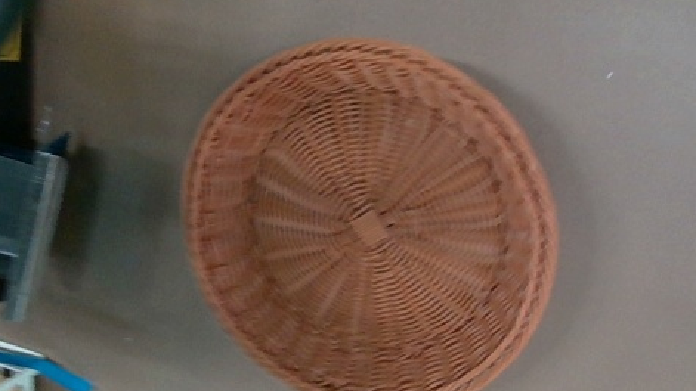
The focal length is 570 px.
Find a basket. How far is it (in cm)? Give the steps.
Position in the image: (370, 211)
Opposite edges: (186, 226), (556, 226)
Apparent size = 556 - 186 = 370 px
Physical size ~ 29.0 cm
Distance from the camera = focal length * physical size / apparent size = 570 * 29.0 / 370 = 44.7 cm
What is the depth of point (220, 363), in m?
0.561
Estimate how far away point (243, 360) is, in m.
0.554
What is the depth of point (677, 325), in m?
0.450
